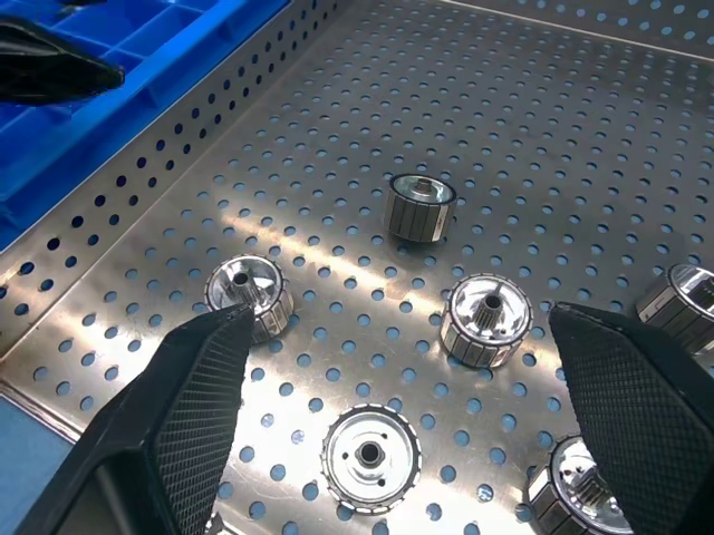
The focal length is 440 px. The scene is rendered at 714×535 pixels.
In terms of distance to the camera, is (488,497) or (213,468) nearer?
(213,468)

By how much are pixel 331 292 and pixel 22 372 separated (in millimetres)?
155

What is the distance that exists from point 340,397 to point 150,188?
0.549 feet

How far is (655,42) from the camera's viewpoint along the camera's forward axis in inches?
13.78

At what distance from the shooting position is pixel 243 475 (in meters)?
0.186

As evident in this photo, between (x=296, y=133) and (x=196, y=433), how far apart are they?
0.262 m

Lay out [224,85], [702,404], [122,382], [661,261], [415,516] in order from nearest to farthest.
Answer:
[702,404]
[415,516]
[122,382]
[661,261]
[224,85]

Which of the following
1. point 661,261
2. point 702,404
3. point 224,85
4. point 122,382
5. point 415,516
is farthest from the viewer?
point 224,85

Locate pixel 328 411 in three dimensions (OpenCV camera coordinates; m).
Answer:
(-0.010, 0.066, 0.201)

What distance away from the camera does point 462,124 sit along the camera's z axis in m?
0.307

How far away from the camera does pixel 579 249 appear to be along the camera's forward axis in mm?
247

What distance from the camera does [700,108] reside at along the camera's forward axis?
0.312m

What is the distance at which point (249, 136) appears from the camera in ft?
0.991

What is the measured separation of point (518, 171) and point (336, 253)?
5.18 inches

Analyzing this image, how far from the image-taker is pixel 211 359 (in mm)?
76

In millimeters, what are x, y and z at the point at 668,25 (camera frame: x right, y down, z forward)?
(248, -190, 339)

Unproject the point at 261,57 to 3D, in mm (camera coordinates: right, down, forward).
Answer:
(-63, -149, 309)

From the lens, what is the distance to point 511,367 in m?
0.211

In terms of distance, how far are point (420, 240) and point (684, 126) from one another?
0.733ft

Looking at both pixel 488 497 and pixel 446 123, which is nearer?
pixel 488 497

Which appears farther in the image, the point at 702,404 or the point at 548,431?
the point at 548,431

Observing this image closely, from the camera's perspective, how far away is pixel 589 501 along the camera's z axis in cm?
15.3

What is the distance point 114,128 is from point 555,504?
10.31 inches
